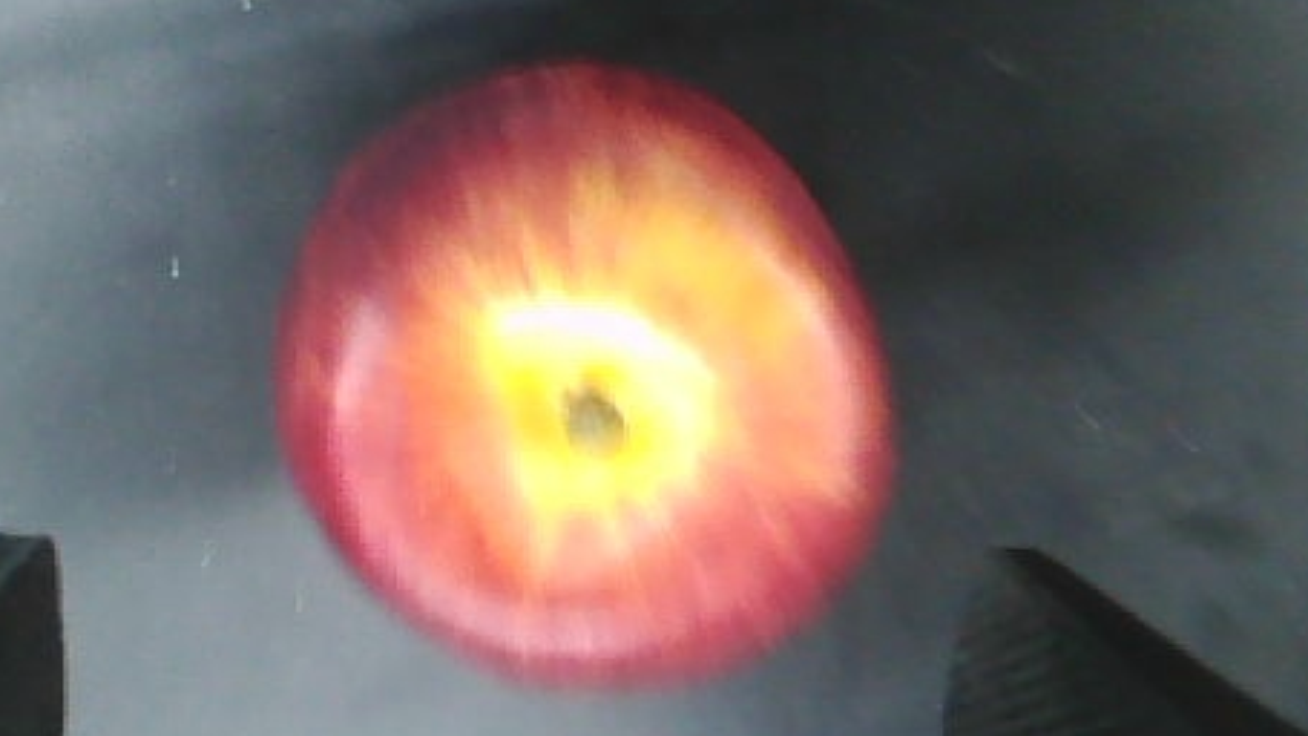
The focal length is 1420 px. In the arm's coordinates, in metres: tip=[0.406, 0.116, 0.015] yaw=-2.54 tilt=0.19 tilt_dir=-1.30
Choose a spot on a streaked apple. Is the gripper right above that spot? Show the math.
Streaked apple: at (585, 380)
Where the gripper would land: (501, 479)
Offset right in the image ≈ 0.009 m
Offset up in the image ≈ 0.012 m
Image right, in the arm's axes = (cos(yaw), sin(yaw)) = (cos(-2.54), sin(-2.54)) = (-0.824, -0.566)
Image up, in the arm's axes = (-sin(yaw), cos(yaw)) = (0.566, -0.824)
Move = offset right * image right + offset up * image up = 0.009 * (-0.824, -0.566) + 0.012 * (0.566, -0.824) = (-0.001, -0.015) m
New position = tip + move = (0.406, 0.116) + (-0.001, -0.015) = (0.405, 0.101) m
Distance to move = sqrt((-0.001)^2 + (-0.015)^2) = 0.015 m
Lined up (within 0.02 m)? 0.015 < 0.02, so yes
